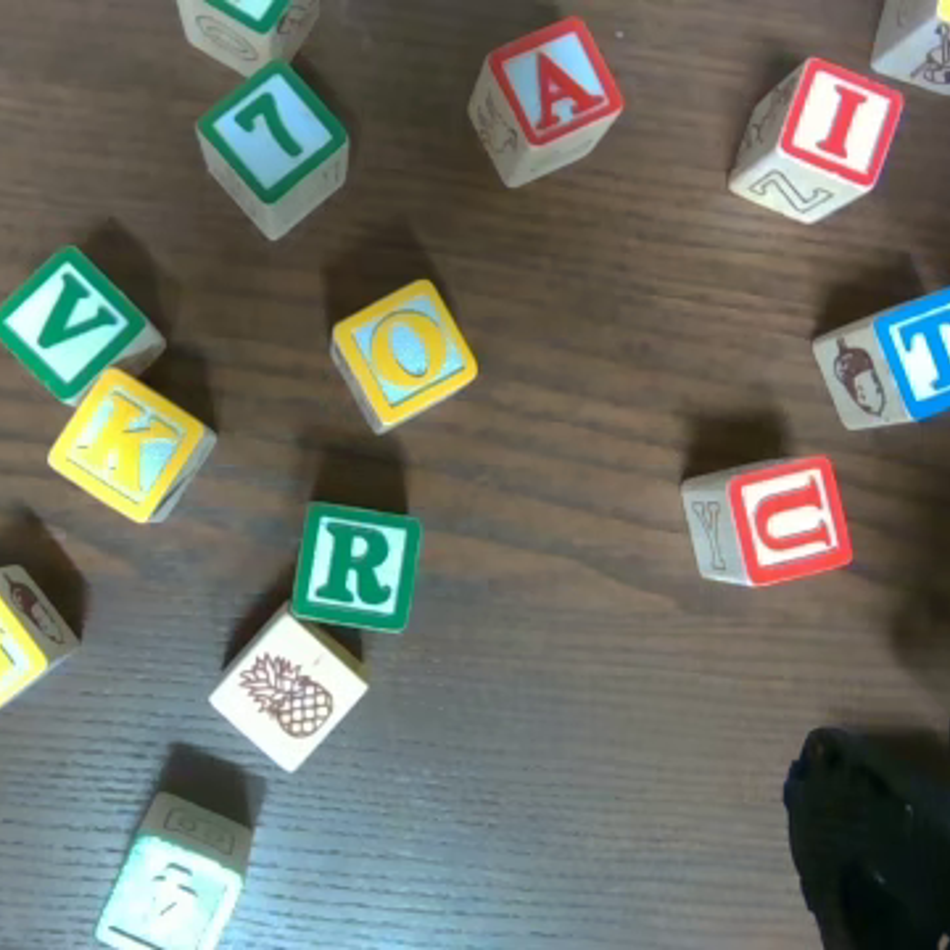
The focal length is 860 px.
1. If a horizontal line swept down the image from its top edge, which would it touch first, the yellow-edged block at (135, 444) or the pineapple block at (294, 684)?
the yellow-edged block
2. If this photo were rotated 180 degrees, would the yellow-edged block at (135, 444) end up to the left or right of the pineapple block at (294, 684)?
right
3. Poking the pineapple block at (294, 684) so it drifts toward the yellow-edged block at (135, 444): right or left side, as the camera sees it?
right
